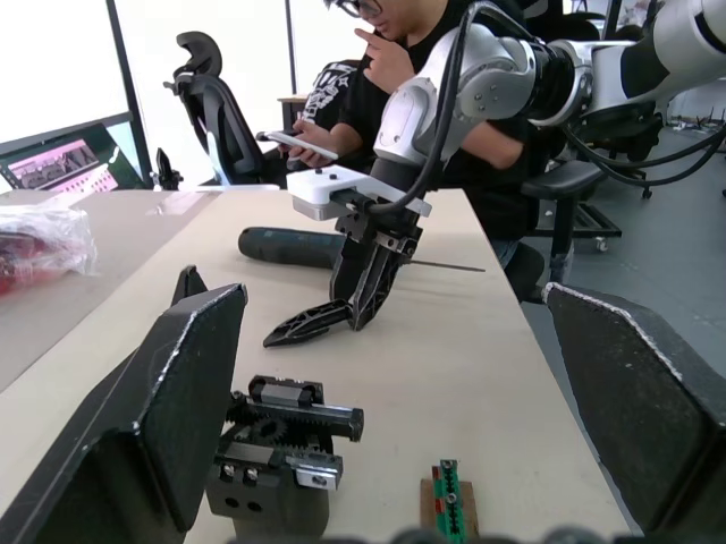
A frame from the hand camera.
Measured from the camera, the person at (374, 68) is 0.907 meters away.
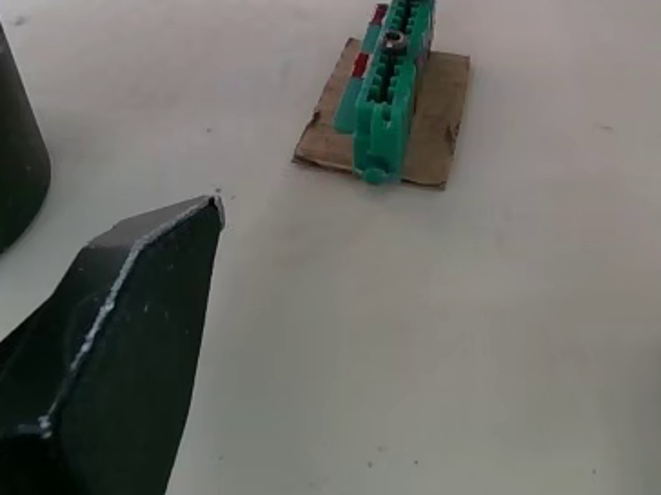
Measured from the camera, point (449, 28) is 0.159 meters away.
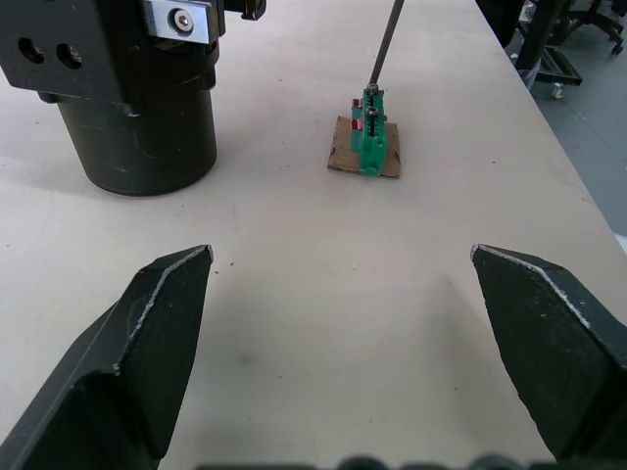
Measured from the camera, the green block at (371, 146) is 0.140 meters away.
